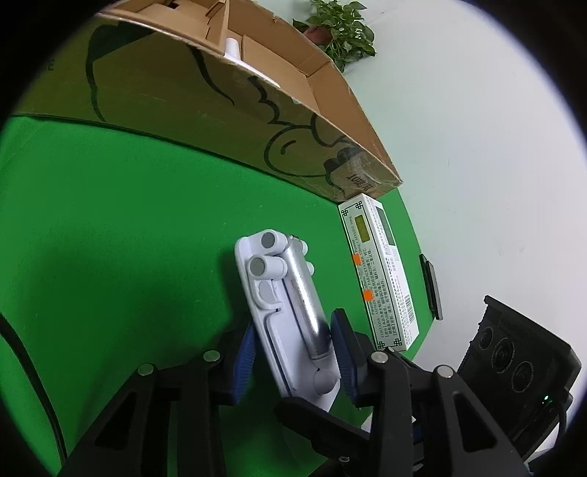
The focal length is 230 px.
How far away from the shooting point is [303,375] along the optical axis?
0.098m

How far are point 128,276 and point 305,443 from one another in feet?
0.494

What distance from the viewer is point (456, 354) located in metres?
0.494

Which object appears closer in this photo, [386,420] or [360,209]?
[386,420]

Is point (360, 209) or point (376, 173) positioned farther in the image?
point (360, 209)

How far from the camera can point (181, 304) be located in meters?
0.101

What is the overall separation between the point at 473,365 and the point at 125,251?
0.650ft

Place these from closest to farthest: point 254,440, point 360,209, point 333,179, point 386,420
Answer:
point 386,420 → point 254,440 → point 333,179 → point 360,209

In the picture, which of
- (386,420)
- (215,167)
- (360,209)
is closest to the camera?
(386,420)

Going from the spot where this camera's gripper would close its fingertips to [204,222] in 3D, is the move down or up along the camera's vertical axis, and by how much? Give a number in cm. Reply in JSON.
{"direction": "up", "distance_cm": 5.3}

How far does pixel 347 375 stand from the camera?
0.077m

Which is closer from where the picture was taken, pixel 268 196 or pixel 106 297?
pixel 106 297

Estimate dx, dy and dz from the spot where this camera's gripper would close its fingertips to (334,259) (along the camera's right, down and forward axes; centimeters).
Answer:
(3.8, -2.8, 8.5)

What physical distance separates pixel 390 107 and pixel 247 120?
2.627 feet

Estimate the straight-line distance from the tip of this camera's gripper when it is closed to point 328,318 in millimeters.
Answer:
59

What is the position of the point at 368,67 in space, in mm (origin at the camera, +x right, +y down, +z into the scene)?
(318, -806, 697)

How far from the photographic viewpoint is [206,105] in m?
0.100

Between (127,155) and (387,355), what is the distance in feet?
0.549

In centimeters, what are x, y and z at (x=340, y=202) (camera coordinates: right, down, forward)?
(5.2, -5.7, 25.1)

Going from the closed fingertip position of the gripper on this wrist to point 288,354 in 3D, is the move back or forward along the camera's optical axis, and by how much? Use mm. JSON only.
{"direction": "back", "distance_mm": 32}

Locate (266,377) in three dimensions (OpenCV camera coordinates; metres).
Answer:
(-0.018, 0.075, 0.120)

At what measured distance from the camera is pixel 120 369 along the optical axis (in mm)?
66

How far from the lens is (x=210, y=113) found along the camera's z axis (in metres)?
0.106

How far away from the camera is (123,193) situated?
9.1 cm

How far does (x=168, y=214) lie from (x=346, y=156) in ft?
0.458

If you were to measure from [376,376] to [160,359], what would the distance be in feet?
0.306

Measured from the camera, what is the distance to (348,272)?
0.226m
